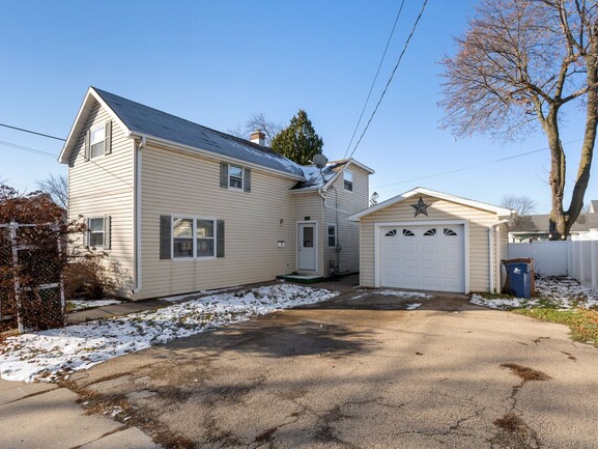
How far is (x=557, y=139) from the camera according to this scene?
16.1 meters

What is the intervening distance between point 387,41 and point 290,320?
28.0 feet

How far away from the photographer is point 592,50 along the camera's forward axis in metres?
13.7

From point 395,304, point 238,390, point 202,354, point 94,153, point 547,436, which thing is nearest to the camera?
point 547,436

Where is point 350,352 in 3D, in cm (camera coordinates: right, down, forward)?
(80, 197, 538)

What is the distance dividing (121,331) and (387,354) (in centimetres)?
487

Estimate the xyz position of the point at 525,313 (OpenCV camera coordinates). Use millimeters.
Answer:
(5241, 2060, 8133)

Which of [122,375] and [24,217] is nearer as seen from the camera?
[122,375]

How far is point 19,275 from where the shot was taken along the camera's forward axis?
6068 mm

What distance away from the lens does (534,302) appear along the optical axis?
946 centimetres

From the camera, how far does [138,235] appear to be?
958 centimetres

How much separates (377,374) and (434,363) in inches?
38.1

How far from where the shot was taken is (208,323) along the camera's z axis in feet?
23.9

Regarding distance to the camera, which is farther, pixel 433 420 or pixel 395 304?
pixel 395 304

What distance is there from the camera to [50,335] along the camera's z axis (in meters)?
6.09

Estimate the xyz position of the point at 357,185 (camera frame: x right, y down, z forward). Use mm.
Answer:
(2922, -1998, 17604)

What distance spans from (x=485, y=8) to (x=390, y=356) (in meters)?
17.2

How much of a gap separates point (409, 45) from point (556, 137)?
34.7ft

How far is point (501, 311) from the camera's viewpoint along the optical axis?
8452 mm

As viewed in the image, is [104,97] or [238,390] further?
[104,97]

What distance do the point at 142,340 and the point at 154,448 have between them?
351cm

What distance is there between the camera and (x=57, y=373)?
14.8 feet

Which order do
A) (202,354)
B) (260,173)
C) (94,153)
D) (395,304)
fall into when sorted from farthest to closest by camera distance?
(260,173), (94,153), (395,304), (202,354)
